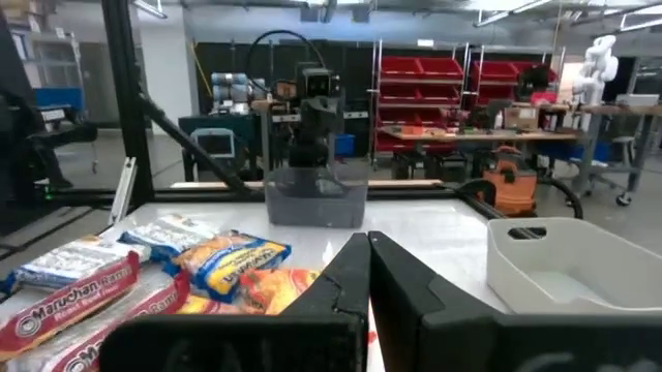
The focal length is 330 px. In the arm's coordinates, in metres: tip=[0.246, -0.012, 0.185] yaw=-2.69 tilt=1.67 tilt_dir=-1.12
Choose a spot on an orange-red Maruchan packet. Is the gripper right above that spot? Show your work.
Orange-red Maruchan packet: at (60, 310)
Going straight down, the gripper lands: below the picture
Error right in the picture ≈ -0.236 m
Error up in the picture ≈ 0.137 m
Picture right, in the arm's axes = (cos(yaw), sin(yaw)) = (cos(-2.69), sin(-2.69)) = (-0.900, -0.436)
Picture up, in the arm's axes = (-sin(yaw), cos(yaw)) = (0.436, -0.900)
Move = error right · picture right + error up · picture up = -0.236 · (-0.900, -0.436) + 0.137 · (0.436, -0.900) = (0.272, -0.020) m
New position = tip + move = (0.246, -0.012) + (0.272, -0.020) = (0.518, -0.032) m
Distance to move = √(0.272² + (-0.020)²) = 0.273 m
Lined up (within 0.02 m)? 0.273 ≥ 0.02, so no
